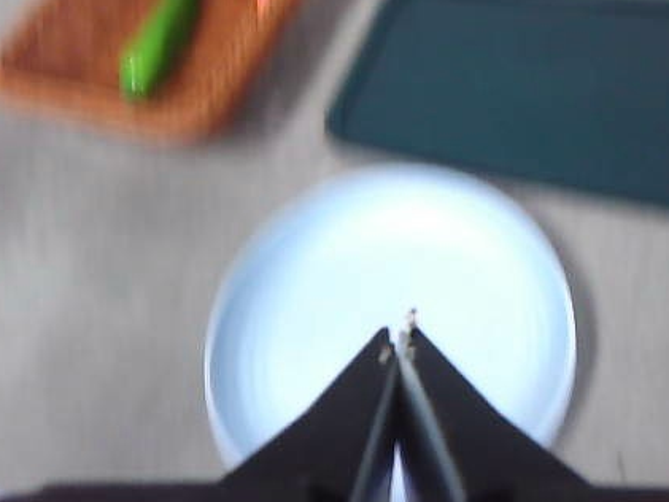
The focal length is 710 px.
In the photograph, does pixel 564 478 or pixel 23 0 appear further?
pixel 23 0

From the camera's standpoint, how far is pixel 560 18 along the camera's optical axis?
0.457m

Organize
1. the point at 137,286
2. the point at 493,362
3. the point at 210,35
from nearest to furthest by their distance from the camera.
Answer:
the point at 493,362
the point at 137,286
the point at 210,35

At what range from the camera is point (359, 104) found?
478 mm

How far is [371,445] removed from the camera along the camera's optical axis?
93 millimetres

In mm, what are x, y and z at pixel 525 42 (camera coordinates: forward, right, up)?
(457, 125, 138)

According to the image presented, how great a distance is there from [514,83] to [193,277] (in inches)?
9.39

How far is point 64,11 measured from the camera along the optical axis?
53.4cm

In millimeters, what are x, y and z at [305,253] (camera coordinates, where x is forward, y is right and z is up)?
(443, -17, -1)

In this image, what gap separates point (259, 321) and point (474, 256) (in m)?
0.133

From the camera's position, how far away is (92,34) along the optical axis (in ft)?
1.805

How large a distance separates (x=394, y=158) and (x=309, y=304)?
4.24 inches

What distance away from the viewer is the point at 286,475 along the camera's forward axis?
3.25 inches

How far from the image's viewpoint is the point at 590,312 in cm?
37.4

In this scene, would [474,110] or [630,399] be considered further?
[474,110]

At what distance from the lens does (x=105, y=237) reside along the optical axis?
0.498 metres

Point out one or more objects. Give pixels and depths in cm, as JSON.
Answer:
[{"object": "round pale-blue plate", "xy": [291, 307], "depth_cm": 43.1}]

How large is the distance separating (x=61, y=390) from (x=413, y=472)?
391mm
